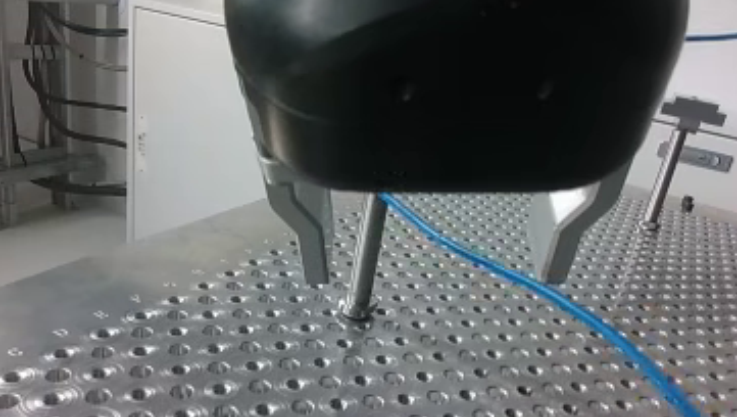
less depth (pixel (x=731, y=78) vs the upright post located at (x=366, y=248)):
The upright post located at (x=366, y=248).
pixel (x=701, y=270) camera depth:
0.45 metres.
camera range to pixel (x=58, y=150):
1.95 metres.
